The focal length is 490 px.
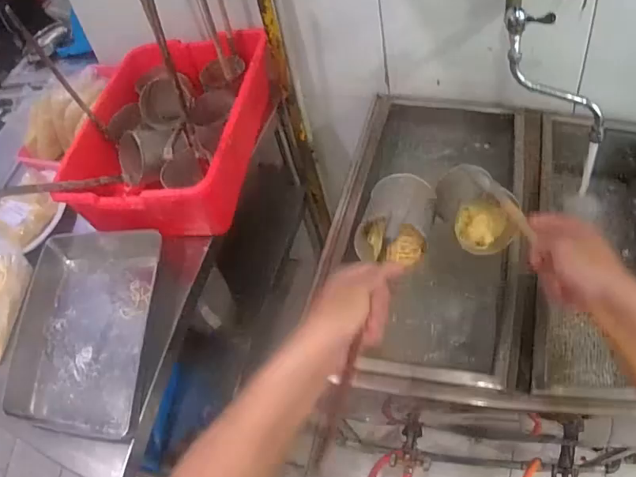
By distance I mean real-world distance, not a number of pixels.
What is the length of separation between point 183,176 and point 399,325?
1.425 feet

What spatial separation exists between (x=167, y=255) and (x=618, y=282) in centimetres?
65.1

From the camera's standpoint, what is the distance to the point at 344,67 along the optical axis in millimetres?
988

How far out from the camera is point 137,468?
0.663 metres

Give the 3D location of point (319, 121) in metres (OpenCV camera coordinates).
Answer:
(0.002, -0.278, 1.137)

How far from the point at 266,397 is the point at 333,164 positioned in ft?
2.876

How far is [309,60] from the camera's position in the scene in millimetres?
995

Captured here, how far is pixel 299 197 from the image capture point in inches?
47.98

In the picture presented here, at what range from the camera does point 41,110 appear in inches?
37.57

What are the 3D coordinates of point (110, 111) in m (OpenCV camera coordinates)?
(-0.441, -0.252, 0.924)

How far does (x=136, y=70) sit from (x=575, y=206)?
96.2 centimetres

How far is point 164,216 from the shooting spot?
76.0 cm

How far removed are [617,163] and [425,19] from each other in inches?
19.27

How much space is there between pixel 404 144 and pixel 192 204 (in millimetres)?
453

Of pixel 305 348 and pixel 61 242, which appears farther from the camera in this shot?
pixel 61 242

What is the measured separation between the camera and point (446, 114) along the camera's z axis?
95.2 cm

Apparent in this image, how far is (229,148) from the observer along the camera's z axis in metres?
0.774

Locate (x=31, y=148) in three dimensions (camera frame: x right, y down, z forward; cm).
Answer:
(-69.3, -19.3, 100.4)

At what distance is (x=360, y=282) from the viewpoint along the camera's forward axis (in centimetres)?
46.5
